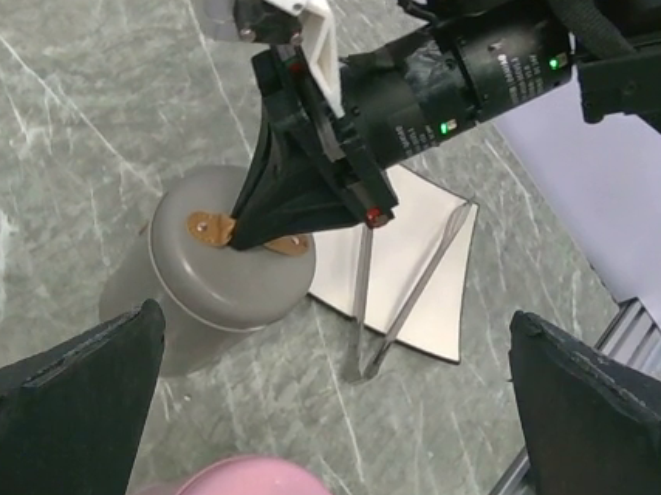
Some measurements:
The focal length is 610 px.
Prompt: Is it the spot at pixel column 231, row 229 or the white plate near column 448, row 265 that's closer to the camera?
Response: The spot at pixel column 231, row 229.

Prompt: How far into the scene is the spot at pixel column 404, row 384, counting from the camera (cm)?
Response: 60 centimetres.

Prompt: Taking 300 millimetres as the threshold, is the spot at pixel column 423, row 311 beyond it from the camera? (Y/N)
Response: Y.

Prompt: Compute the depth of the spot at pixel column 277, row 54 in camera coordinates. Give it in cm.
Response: 28 centimetres.

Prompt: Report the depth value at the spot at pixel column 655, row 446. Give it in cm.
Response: 7 centimetres.

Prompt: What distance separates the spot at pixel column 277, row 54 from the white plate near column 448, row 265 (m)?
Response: 0.44 metres.

